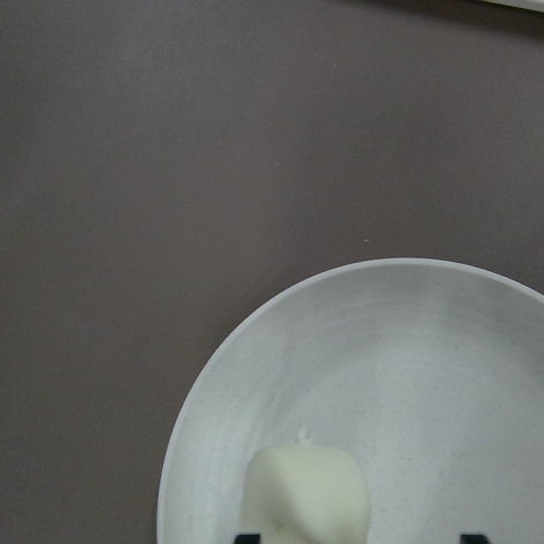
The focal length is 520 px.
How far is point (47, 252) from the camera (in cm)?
30.9
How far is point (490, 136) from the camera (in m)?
0.255
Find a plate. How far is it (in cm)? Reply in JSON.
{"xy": [459, 373], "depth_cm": 22.5}
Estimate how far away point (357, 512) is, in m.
0.218
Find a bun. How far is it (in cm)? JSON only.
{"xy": [306, 496], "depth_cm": 21.5}
